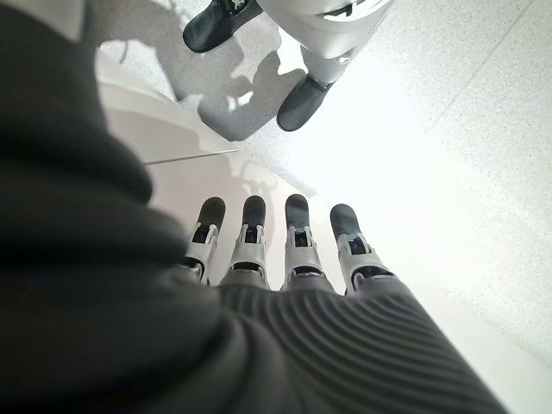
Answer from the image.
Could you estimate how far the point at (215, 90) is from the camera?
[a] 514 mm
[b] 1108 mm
[a] 514 mm

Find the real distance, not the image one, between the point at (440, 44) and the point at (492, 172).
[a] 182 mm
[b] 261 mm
[b] 261 mm

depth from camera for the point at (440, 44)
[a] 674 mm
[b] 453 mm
[b] 453 mm

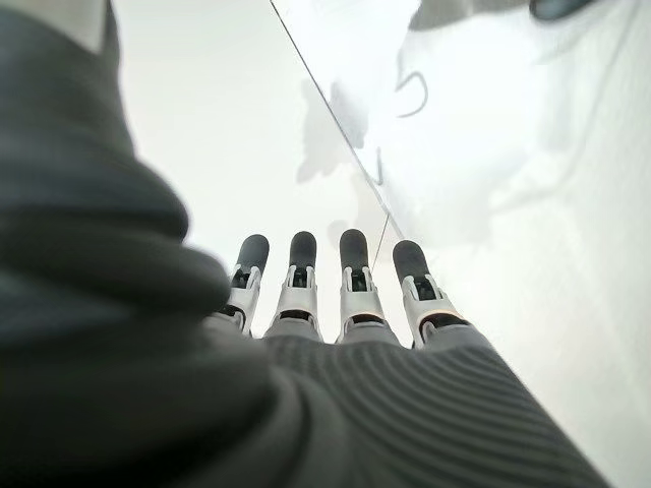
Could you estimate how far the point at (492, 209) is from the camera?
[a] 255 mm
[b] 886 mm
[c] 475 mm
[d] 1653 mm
[c] 475 mm

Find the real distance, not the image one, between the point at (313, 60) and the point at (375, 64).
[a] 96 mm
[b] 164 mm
[a] 96 mm

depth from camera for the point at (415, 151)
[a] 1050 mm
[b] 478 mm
[b] 478 mm

